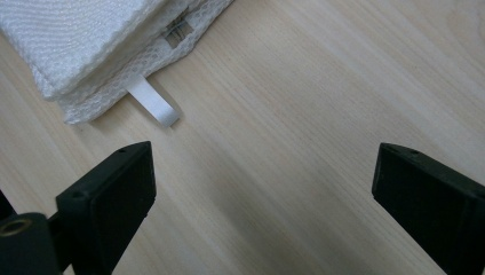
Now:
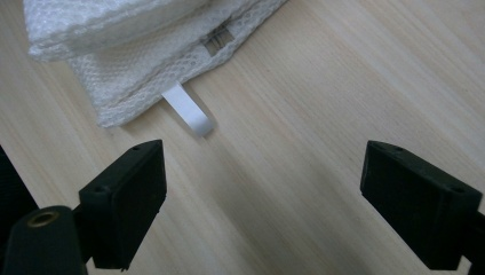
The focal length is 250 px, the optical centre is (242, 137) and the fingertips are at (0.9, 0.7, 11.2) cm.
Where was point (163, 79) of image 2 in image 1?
[126, 73]
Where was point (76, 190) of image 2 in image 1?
[50, 191]
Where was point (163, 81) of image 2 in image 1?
[126, 76]
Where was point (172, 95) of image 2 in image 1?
[136, 89]
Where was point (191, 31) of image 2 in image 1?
[150, 23]
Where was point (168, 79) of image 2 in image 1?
[131, 73]
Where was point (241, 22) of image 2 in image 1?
[199, 13]
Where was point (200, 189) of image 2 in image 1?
[174, 184]
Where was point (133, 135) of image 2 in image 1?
[102, 130]
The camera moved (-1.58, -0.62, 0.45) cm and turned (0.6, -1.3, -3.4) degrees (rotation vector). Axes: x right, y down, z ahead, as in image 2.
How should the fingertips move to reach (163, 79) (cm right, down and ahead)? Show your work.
In image 1: (126, 73)
Lens distortion: small
Without the rotation = (126, 73) rotated by (-0.6, 1.3, 3.4) degrees = (137, 70)
Parallax in x = 137 - 163 = -26 px
Pixels from centre = 137 - 242 = -105 px
Depth = (focal length · move right - pixels from centre · move ahead) / parallax = (250 · (-1.58) - (-105) · 0.45) / (-26) = (-395 - (-47.25)) / (-26) = -347.75 / (-26) = 13.4 cm
Right of the camera = (x - centre x) · depth / focal length = (163 - 242) · 13.4 / 250 = -4.2 cm
Down from the camera = (y - centre y) · depth / focal length = (79 - 137) · 13.4 / 250 = -3.1 cm
From the fingertips = (right, down, depth) - fingertips = (-4.2, -3.1, 13.4) - (0.9, 0.7, 11.2) = (-5.1, -3.8, 2.2) cm
Between the fingers? no
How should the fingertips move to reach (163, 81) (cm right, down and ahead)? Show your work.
In image 1: (126, 76)
Lens distortion: small
Without the rotation = (126, 76) rotated by (-0.6, 1.3, 3.4) degrees = (137, 73)
Parallax in x = 137 - 163 = -26 px
Pixels from centre = 137 - 242 = -105 px
Depth = (focal length · move right - pixels from centre · move ahead) / parallax = (250 · (-1.58) - (-105) · 0.45) / (-26) = (-395 - (-47.25)) / (-26) = -347.75 / (-26) = 13.4 cm
Right of the camera = (x - centre x) · depth / focal length = (163 - 242) · 13.4 / 250 = -4.2 cm
Down from the camera = (y - centre y) · depth / focal length = (81 - 137) · 13.4 / 250 = -3.0 cm
From the fingertips = (right, down, depth) - fingertips = (-4.2, -3.0, 13.4) - (0.9, 0.7, 11.2) = (-5.1, -3.7, 2.2) cm
Between the fingers? no
